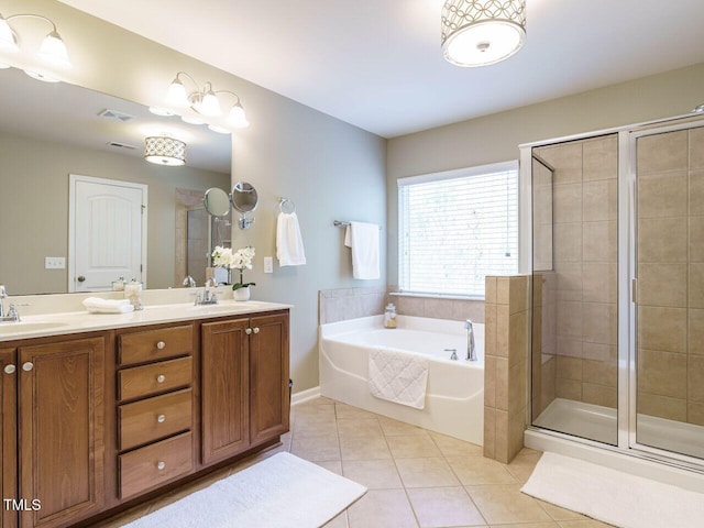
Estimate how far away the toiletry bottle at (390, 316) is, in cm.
393.9
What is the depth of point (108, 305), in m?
2.00
